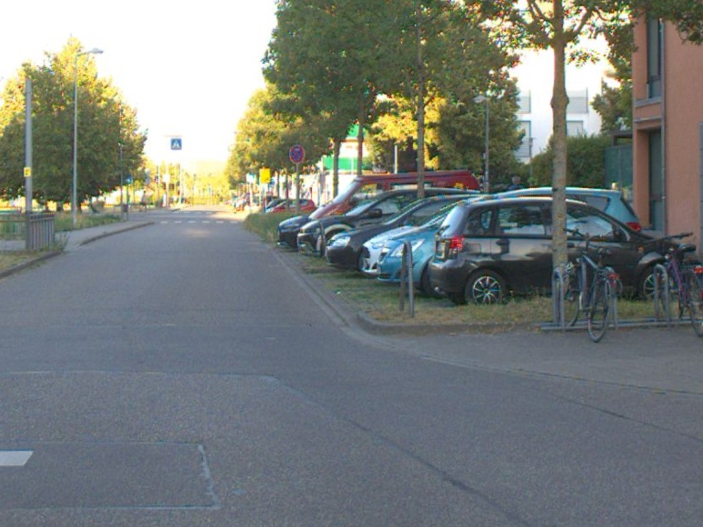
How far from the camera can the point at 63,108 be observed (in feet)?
248

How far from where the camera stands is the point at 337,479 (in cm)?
834

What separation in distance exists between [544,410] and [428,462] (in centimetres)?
261

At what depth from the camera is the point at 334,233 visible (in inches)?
1282

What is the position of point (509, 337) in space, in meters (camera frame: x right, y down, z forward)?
(1.78, 0.79, 16.66)

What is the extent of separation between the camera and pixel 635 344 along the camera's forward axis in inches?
619

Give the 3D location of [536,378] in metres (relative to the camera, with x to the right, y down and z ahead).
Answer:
(1.68, 0.99, 13.57)

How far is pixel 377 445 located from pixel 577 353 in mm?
6049

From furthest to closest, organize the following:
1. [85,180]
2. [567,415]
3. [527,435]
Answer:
[85,180] > [567,415] > [527,435]

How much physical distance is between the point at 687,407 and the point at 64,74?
6766cm

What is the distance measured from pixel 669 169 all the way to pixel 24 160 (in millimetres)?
49573

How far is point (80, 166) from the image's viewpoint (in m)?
75.7

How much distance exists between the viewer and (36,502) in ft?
24.9

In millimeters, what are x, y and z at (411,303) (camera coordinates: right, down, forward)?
(884, 558, 21917)

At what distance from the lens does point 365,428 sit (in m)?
10.4

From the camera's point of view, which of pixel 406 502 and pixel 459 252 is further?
pixel 459 252

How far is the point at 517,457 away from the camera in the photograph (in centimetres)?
916

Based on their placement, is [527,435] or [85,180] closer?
[527,435]

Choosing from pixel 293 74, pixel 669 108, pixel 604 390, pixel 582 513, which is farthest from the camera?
pixel 293 74

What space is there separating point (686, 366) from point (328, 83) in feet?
103

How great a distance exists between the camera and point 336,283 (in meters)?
26.8

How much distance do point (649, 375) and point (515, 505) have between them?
618 centimetres
